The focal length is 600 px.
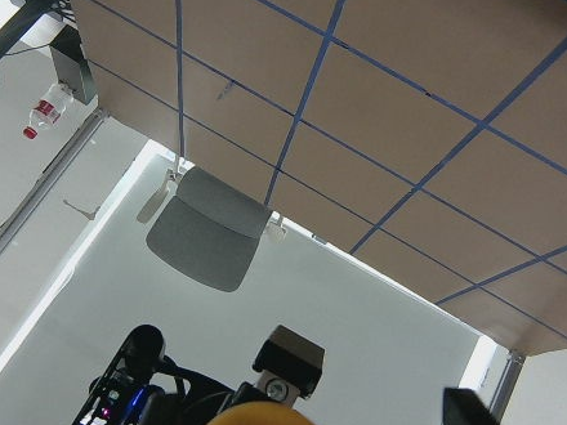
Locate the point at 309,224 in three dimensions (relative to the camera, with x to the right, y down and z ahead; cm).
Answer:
(6.3, 2.9, 143.3)

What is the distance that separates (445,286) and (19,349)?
1764 mm

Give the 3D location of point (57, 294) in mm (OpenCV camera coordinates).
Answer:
(-915, 331, 2403)

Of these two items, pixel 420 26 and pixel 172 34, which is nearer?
pixel 420 26

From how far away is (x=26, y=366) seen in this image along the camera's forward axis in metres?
2.332

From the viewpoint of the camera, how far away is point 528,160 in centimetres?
82.7

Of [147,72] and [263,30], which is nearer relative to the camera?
[263,30]

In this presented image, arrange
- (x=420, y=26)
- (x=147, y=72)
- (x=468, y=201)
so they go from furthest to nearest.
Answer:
(x=147, y=72) > (x=468, y=201) > (x=420, y=26)

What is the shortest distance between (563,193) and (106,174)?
2056mm

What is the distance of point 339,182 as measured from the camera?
1165mm

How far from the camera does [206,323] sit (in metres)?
2.430

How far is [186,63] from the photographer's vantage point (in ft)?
3.472

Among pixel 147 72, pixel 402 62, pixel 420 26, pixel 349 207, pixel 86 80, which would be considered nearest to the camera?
pixel 420 26

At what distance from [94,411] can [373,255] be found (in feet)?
3.547

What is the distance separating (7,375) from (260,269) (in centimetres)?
107.9

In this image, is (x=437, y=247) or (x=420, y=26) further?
(x=437, y=247)

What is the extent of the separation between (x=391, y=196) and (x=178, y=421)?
991mm

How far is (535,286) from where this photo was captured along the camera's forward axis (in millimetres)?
1124

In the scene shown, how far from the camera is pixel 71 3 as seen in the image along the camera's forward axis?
1.067 m

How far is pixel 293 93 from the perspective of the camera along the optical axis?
0.977 meters

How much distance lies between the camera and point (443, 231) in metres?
1.118

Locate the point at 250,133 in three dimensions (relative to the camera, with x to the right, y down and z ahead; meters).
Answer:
(-0.064, -0.155, 1.170)

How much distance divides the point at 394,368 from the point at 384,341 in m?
0.113
